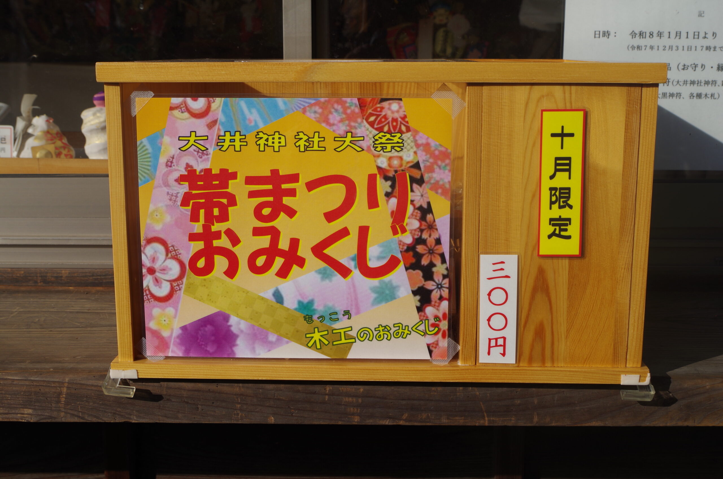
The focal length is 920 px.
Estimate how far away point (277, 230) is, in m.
0.739
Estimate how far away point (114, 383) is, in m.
0.753
